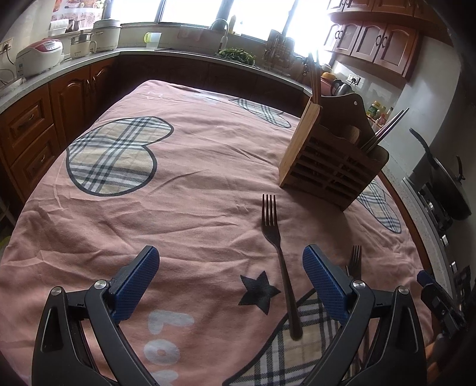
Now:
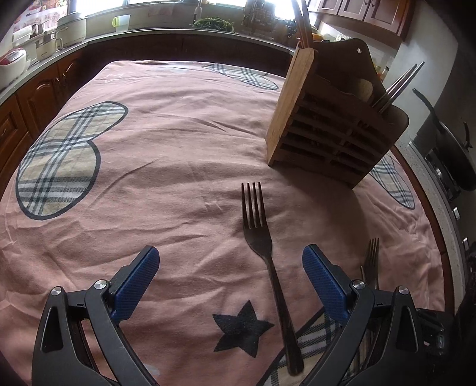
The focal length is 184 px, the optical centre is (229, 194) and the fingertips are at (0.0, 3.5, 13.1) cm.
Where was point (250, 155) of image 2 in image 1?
[267, 177]
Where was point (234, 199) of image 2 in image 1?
[256, 205]
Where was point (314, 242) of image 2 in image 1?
[312, 243]
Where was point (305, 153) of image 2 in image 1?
[307, 180]
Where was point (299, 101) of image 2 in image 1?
[306, 142]
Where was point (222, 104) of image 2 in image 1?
[247, 136]
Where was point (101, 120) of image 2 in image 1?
[151, 132]
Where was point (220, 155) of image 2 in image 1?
[247, 175]
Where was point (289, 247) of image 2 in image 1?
[291, 242]
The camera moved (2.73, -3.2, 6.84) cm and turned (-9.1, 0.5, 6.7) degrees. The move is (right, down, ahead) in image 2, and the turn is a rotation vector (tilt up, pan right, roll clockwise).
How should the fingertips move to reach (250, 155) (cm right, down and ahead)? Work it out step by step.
In image 1: (267, 177)
Lens distortion: too large to triangulate
Depth ≈ 21.1 cm
Right of the camera ≈ 2.5 cm
Down from the camera ≈ -4.7 cm
Offset = (right, down, depth) − fingertips = (2.5, -4.7, 21.1) − (0.0, 3.5, 13.1) = (2.5, -8.2, 8.0) cm
Would the fingertips close on that exact spot? no
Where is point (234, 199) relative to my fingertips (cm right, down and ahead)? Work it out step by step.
In image 1: (256, 205)
Lens distortion: small
Without the rotation = (256, 205) rotated by (9.1, -0.5, -6.7) degrees = (254, 173)
Disparity in y = 173 − 199 = -26 px
Pixels from centre = 173 − 194 = -21 px
Depth = (focal length × move down − pixels from centre × move ahead) ÷ disparity = (184 × (-3.2) − (-21) × 6.84) ÷ (-26) = (-588.8 − (-143.64)) ÷ (-26) = -445.16 ÷ (-26) = 17.1 cm
Right of the camera = (x − centre x) × depth ÷ focal length = (234 − 229) × 17.1 ÷ 184 = 0.5 cm
Down from the camera = (y − centre y) × depth ÷ focal length = (199 − 194) × 17.1 ÷ 184 = 0.5 cm
Offset = (right, down, depth) − fingertips = (0.5, 0.5, 17.1) − (0.0, 3.5, 13.1) = (0.5, -3.0, 4.0) cm
Would the fingertips close on that exact spot? no
